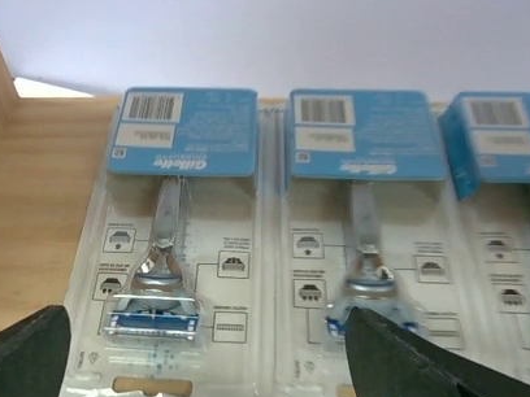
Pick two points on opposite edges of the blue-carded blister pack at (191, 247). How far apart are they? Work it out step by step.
Physical size ≈ 9.6 cm
Endpoints: (80, 243), (261, 251)
Apparent size = √((261 - 80)² + (251 - 243)²) = 181 px
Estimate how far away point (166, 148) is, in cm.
28.1
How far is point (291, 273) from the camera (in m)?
0.259
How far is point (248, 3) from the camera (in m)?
0.479
